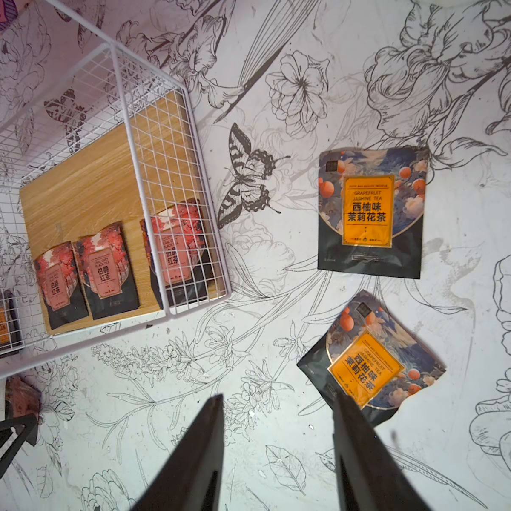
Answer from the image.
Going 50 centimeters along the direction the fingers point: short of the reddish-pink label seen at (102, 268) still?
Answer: no
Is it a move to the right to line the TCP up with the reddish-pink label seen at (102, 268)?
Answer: no
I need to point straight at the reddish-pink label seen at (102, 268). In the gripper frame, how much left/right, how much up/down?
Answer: left 20.1 centimeters; down 7.4 centimeters
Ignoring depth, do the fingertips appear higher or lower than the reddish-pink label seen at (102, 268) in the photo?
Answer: lower
